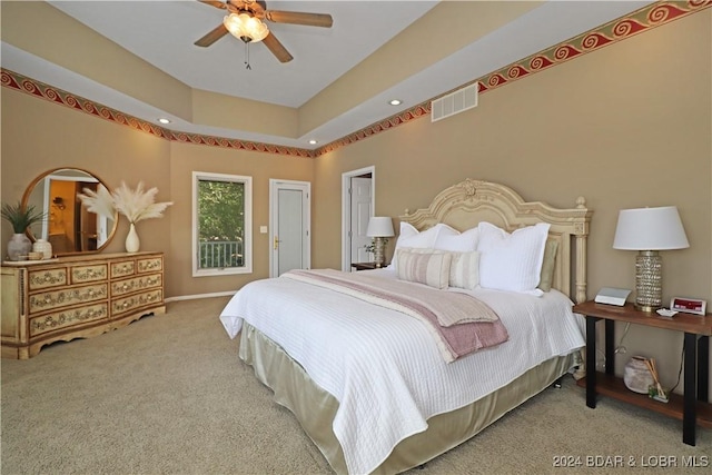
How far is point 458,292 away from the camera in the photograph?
245 cm

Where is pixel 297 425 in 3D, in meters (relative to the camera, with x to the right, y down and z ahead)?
(-0.36, 1.15, 2.06)

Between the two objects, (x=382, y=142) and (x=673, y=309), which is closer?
(x=673, y=309)

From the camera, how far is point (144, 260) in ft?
14.3

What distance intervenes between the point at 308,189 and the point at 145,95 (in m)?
3.00

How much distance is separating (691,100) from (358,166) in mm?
3749

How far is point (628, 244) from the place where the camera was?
2.12 meters

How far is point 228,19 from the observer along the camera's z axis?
247cm

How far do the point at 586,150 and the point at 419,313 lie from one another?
6.75 ft

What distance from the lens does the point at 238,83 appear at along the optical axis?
4.68 meters

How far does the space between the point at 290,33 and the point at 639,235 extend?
3.46m

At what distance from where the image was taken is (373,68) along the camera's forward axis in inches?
151

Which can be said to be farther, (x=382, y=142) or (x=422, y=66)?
(x=382, y=142)

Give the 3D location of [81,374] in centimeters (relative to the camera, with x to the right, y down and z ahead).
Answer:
(-224, 112, 274)

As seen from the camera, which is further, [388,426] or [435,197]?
[435,197]

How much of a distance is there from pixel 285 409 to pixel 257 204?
4.32 meters

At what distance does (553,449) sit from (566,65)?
2.83 m

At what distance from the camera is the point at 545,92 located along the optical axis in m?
2.92

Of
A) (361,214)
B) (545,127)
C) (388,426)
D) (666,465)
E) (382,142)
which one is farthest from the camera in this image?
(361,214)

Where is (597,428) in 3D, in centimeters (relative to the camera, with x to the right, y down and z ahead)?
(146, 115, 202)

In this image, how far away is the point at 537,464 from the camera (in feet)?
5.59

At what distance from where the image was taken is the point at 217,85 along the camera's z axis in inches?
185

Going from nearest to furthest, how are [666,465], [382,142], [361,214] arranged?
[666,465], [382,142], [361,214]
